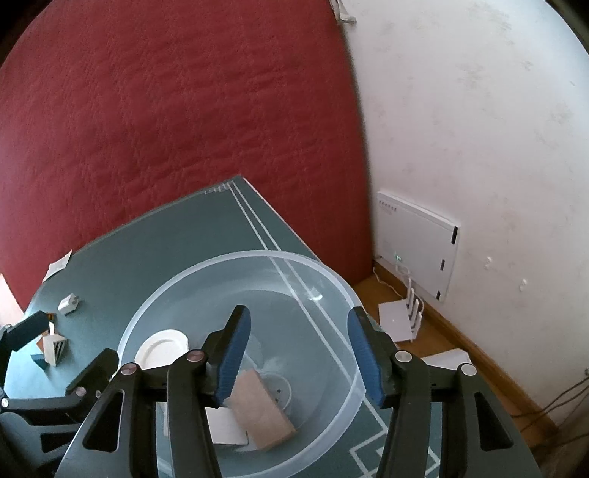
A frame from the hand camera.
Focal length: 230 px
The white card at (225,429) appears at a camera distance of 0.114 m.
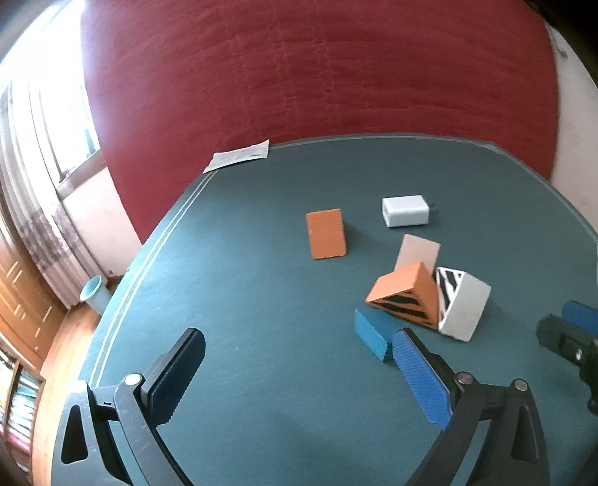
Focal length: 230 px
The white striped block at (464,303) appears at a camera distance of 0.135 m.
